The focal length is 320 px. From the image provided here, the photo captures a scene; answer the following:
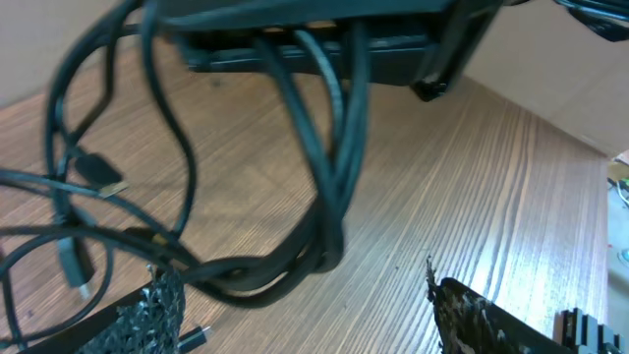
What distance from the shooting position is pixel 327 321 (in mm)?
341

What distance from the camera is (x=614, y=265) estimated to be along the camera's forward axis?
1.538ft

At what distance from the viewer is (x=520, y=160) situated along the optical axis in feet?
1.825

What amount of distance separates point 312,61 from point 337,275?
313mm

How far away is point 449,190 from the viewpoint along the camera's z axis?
48.2 cm

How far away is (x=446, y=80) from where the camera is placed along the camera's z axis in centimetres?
13.1

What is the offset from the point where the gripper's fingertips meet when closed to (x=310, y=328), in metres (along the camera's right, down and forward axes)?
(-0.004, 0.125, 0.238)

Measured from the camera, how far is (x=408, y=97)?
586 millimetres

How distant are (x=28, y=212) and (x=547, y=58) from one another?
2.658ft

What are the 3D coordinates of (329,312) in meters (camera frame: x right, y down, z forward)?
(0.016, 0.146, 0.346)

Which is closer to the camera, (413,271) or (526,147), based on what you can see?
(413,271)

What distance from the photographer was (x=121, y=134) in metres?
0.415

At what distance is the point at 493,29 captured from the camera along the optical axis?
59.2cm

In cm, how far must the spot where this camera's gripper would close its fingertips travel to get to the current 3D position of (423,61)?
8.2

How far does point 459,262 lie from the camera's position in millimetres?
416

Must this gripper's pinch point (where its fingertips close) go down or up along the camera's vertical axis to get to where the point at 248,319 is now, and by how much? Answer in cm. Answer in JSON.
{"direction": "down", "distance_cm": 11.1}

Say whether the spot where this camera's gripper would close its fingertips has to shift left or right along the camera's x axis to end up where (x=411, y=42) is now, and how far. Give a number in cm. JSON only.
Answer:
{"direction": "right", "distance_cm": 3.2}

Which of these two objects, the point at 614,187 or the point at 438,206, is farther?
the point at 614,187

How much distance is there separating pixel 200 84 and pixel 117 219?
0.242 meters

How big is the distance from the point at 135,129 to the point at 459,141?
0.507 m

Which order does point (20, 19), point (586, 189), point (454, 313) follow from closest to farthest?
point (454, 313) → point (20, 19) → point (586, 189)

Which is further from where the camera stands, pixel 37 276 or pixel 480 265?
pixel 480 265

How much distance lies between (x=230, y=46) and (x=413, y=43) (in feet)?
0.187

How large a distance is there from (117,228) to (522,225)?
0.543 metres

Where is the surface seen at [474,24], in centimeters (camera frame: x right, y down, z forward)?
(5.3, -5.1, 10.4)

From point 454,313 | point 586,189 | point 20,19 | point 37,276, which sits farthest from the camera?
point 586,189

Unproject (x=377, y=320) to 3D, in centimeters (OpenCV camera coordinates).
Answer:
(7.0, 15.8, 35.3)
